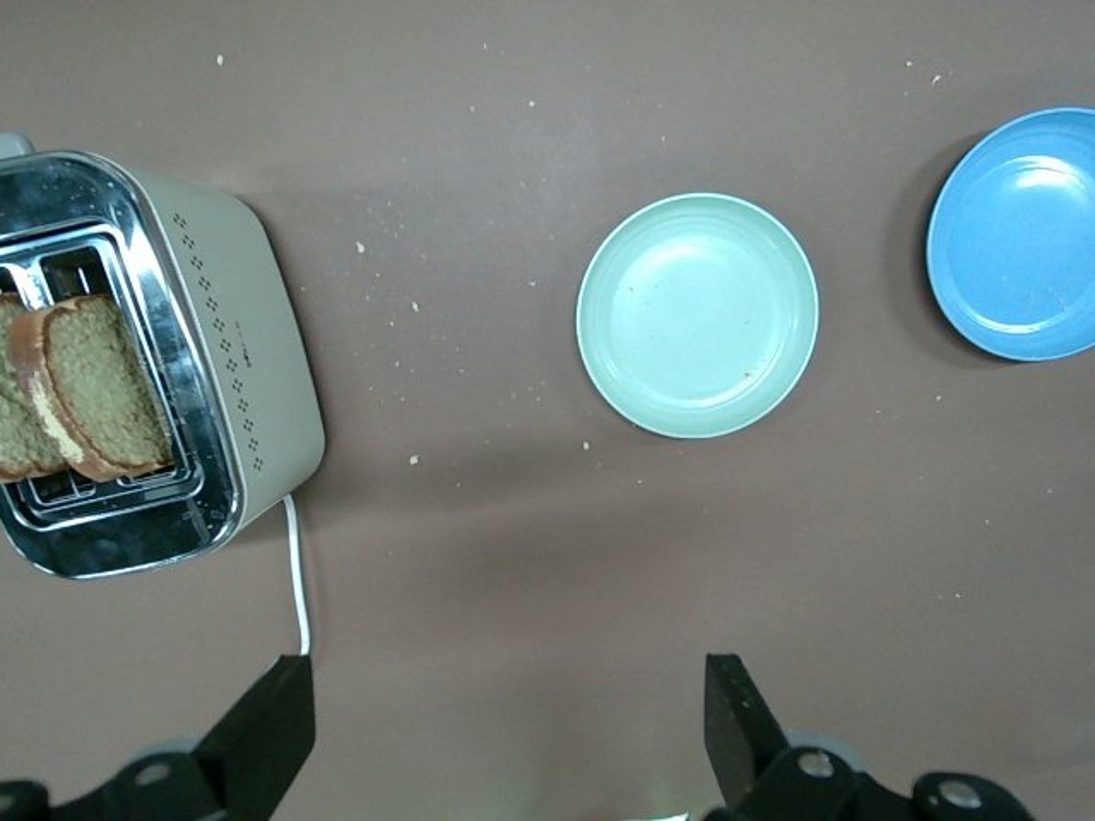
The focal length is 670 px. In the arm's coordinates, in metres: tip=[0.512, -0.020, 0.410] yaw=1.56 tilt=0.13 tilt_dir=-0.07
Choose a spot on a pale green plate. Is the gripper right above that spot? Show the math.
Pale green plate: pixel (698, 313)
Spot straight below the gripper: (544, 386)
Error right in the image ≈ 0.129 m
Error up in the image ≈ 0.059 m
Image right, in the arm's axes = (cos(yaw), sin(yaw)) = (cos(1.56), sin(1.56)) = (0.011, 1.000)
Image up, in the arm's axes = (-sin(yaw), cos(yaw)) = (-1.000, 0.011)
Move = error right × image right + error up × image up = 0.129 × (0.011, 1.000) + 0.059 × (-1.000, 0.011) = (-0.058, 0.130) m
New position = tip + move = (0.512, -0.020) + (-0.058, 0.130) = (0.454, 0.110) m
Length of the move = √((-0.058)² + 0.130²) = 0.142 m
Lined up (within 0.02 m)? 0.142 ≥ 0.02, so no
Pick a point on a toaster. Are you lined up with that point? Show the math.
Toaster: pixel (259, 342)
Spot straight below the gripper: (544, 386)
Error right in the image ≈ -0.198 m
Error up in the image ≈ 0.052 m
Image right, in the arm's axes = (cos(yaw), sin(yaw)) = (cos(1.56), sin(1.56)) = (0.011, 1.000)
Image up, in the arm's axes = (-sin(yaw), cos(yaw)) = (-1.000, 0.011)
Move = error right × image right + error up × image up = -0.198 × (0.011, 1.000) + 0.052 × (-1.000, 0.011) = (-0.054, -0.197) m
New position = tip + move = (0.512, -0.020) + (-0.054, -0.197) = (0.458, -0.217) m
Length of the move = √((-0.054)² + (-0.197)²) = 0.204 m
Lined up (within 0.02 m)? 0.204 ≥ 0.02, so no
